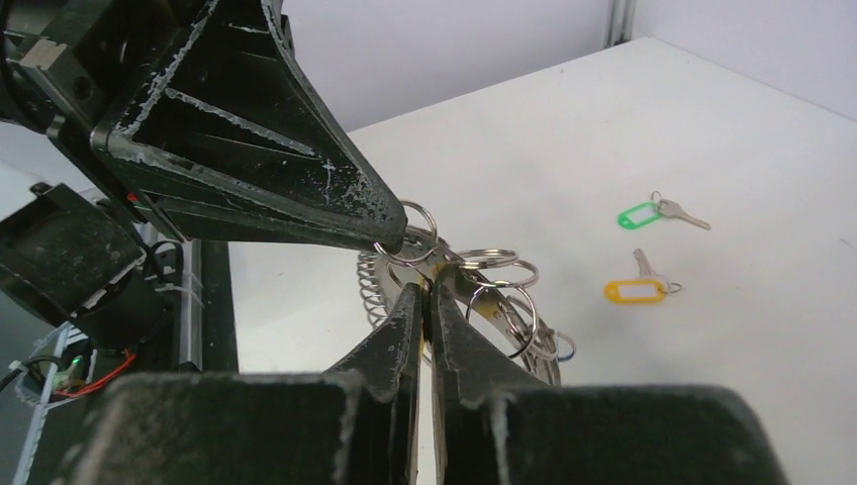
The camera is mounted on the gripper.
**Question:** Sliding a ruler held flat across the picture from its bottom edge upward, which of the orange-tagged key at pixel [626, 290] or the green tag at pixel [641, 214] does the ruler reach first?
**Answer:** the orange-tagged key

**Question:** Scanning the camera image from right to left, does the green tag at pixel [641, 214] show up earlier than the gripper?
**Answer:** yes

